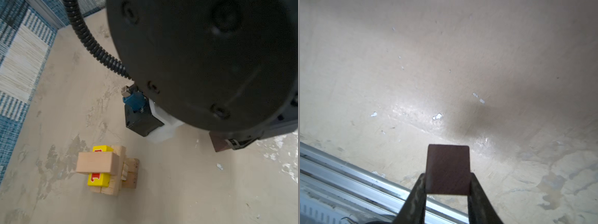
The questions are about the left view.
Along the tool's pointing axis, how far past the tip is the yellow cube near x=98, y=180?
Approximately 141 mm

How deep is the pale bar near x=97, y=162 relative to the fingertips, in the gripper's pointing direction?
Approximately 150 mm

What left-right shift would put the TCP in line with the yellow cube near x=98, y=180?
69 mm to the left

how far sideways is the pale bar near x=97, y=162 from the tool tip
69 mm to the left

